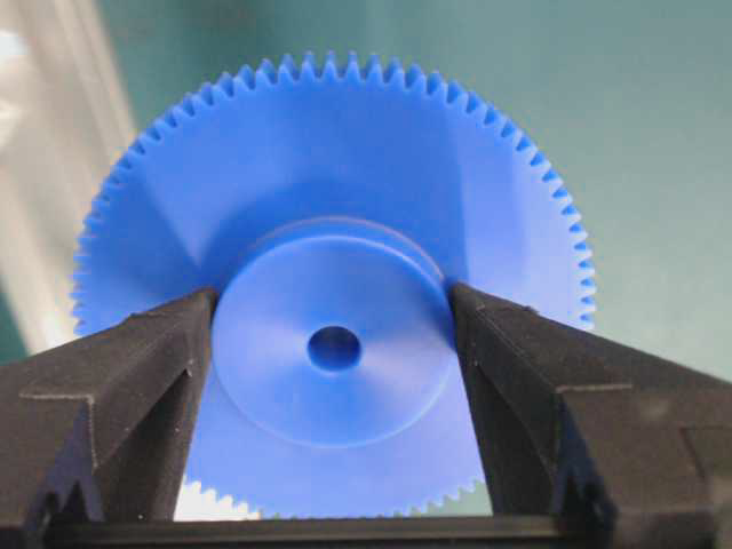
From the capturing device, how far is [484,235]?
16.6 cm

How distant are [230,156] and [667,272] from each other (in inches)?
8.28

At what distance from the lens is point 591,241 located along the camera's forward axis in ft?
0.96

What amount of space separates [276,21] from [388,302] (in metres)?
0.16

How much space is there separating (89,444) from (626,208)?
0.807 ft

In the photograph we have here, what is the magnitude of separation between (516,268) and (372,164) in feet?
0.14

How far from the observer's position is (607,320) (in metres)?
0.30

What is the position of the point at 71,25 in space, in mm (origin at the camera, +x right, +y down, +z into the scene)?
(-107, -92, 275)

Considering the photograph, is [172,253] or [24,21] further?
[24,21]

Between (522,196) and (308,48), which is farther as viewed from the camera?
(308,48)

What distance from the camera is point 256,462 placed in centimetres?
18.1

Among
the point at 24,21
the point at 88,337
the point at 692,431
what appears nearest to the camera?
the point at 692,431

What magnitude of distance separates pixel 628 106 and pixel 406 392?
0.17m

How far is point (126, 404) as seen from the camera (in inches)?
4.25

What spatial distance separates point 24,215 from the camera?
0.30m

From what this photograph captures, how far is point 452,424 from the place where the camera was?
6.93 inches

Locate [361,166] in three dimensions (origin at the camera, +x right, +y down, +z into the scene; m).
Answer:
(0.002, -0.023, 0.159)

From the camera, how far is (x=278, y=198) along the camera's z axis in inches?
6.33

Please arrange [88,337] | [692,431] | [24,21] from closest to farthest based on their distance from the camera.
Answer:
[692,431] < [88,337] < [24,21]

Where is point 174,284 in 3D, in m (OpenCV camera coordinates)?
(-0.041, 0.003, 0.167)

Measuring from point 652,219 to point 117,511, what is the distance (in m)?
0.24

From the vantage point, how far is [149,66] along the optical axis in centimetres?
28.0

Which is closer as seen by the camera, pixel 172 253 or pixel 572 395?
pixel 572 395
